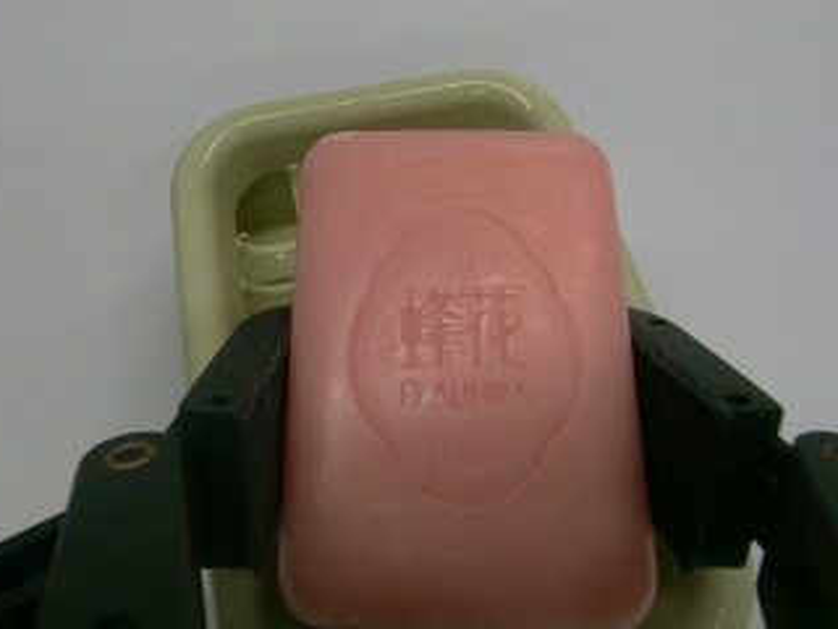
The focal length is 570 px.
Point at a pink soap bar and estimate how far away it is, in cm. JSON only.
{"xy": [464, 507], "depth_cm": 7.4}
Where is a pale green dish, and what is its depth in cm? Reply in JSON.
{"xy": [234, 192], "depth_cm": 12.0}
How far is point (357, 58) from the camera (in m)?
0.16
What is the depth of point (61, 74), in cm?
16.0
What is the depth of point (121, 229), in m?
0.14
